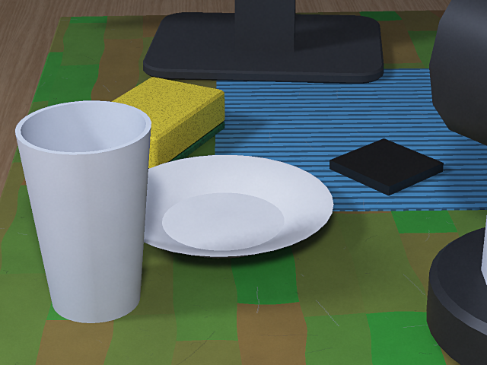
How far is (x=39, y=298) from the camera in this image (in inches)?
26.96

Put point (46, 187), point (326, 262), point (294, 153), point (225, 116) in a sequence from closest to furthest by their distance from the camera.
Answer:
1. point (46, 187)
2. point (326, 262)
3. point (294, 153)
4. point (225, 116)

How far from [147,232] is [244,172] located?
109mm

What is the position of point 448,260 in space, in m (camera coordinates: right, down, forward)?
(0.119, 0.045, 0.654)

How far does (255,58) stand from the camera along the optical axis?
103.2 cm

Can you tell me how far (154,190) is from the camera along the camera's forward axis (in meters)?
0.79

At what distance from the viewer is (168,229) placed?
2.466 ft

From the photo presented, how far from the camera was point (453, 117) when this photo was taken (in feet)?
1.98

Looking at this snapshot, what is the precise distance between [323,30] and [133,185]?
1.701 ft

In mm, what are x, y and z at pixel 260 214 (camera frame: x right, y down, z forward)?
(12, 22, 770)

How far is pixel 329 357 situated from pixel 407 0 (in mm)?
2799

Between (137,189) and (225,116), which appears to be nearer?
(137,189)

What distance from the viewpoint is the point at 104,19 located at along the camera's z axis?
117.1 centimetres

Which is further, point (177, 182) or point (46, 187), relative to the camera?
point (177, 182)

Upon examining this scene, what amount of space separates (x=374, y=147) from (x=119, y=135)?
0.848 ft

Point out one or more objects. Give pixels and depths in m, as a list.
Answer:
- cup (88, 203): 0.616 m
- monitor (266, 46): 1.046 m

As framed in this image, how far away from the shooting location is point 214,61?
102.3cm

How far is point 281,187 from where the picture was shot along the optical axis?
0.79 m
